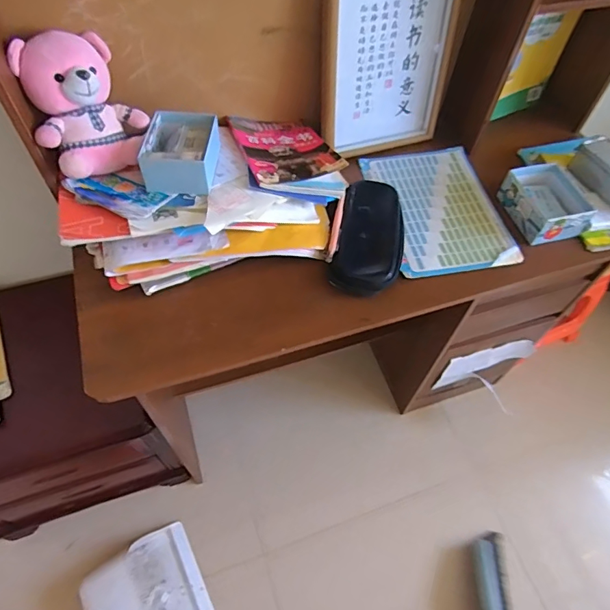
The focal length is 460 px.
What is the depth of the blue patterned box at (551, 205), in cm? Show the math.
Endpoints: (519, 167), (570, 239)
Actual size ~ 15.2 cm
Size in the image = sqrt((570 - 519)**2 + (239 - 167)**2) = 88 px
Depth = focal length * actual size / size in the image = 460 * 15.2 / 88 = 79.5 cm
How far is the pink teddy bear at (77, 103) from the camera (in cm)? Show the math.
Endpoints: (56, 29), (108, 174)
Actual size ~ 20.9 cm
Size in the image = sqrt((108 - 56)**2 + (174 - 29)**2) = 154 px
Depth = focal length * actual size / size in the image = 460 * 20.9 / 154 = 62.4 cm
